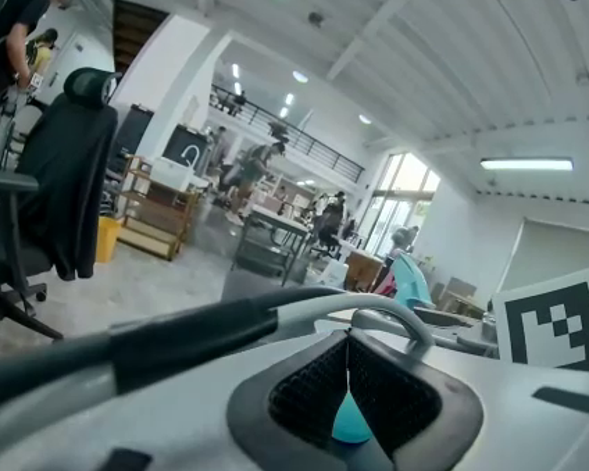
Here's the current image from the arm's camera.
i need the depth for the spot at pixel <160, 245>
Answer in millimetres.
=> 1968 mm
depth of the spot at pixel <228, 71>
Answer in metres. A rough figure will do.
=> 4.15 m
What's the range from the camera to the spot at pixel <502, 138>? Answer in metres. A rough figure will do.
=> 1.58 m
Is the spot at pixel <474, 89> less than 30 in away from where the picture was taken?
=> No
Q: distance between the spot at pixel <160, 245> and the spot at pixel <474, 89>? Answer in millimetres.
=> 3540 mm
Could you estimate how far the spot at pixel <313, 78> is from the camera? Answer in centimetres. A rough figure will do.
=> 237 cm
